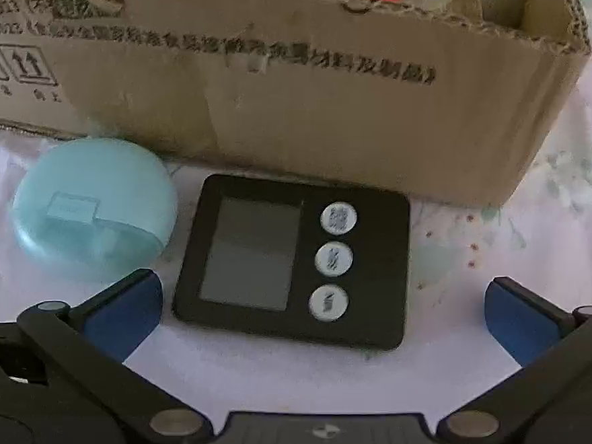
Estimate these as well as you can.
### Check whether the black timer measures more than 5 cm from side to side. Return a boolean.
true

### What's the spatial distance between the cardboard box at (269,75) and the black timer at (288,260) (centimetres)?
roughly 5.7 cm

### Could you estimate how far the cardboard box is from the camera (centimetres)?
roughly 12.7 cm

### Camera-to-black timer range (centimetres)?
roughly 14.9 cm

